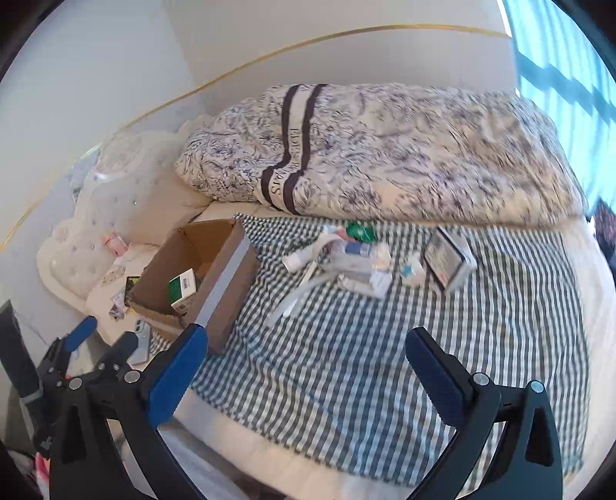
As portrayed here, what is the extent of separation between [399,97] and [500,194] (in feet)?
1.65

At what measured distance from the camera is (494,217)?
1.441 ft

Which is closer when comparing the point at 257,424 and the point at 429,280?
the point at 257,424

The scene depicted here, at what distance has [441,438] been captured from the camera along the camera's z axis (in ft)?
0.75

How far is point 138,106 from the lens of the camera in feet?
3.31

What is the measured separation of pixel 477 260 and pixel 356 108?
66.9 centimetres

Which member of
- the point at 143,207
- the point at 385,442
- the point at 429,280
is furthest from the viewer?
the point at 143,207

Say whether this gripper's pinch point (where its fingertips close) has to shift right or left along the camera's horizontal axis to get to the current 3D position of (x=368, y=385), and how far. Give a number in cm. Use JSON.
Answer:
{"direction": "right", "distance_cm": 9.6}

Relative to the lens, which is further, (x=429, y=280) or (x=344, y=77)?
(x=344, y=77)

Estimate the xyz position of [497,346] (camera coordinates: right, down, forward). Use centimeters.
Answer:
(32.6, 15.2, 29.1)

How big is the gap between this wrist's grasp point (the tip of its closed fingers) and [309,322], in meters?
0.34

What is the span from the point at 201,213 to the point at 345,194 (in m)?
0.70

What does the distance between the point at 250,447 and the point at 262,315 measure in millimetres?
283

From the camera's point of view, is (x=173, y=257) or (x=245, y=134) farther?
(x=245, y=134)

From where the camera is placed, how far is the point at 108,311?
2.250 ft

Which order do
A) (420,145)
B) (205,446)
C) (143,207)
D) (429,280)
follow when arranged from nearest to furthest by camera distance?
1. (205,446)
2. (429,280)
3. (420,145)
4. (143,207)

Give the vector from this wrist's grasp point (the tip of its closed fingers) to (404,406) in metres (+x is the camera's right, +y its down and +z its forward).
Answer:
(0.145, 0.189, 0.157)

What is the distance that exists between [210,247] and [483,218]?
72.1 centimetres

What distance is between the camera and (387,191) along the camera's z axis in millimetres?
565

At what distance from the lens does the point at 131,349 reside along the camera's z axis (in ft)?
0.49

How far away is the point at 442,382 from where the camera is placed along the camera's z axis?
69 mm

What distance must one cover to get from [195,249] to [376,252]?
505 mm

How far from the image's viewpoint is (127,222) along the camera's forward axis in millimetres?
1033

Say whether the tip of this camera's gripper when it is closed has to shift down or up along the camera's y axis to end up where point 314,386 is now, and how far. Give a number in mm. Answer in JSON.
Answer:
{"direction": "down", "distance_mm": 179}

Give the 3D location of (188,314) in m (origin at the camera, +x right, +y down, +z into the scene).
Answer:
(-0.207, 0.098, 0.365)

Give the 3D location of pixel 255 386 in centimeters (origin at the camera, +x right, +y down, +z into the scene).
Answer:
(-9.7, 23.4, 38.1)

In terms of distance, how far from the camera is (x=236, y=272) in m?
0.51
